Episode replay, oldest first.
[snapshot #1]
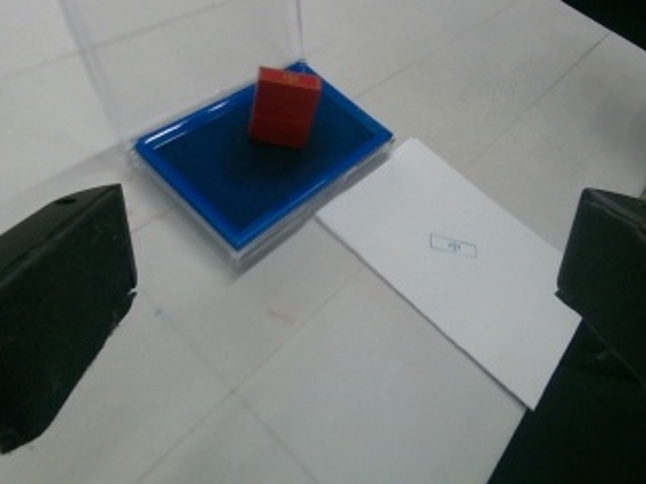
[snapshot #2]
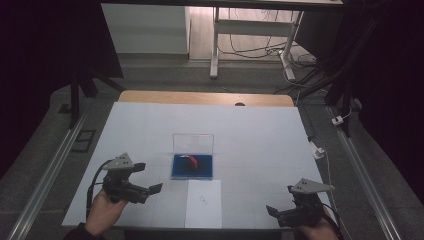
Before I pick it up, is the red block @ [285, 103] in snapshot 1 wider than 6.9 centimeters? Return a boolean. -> false
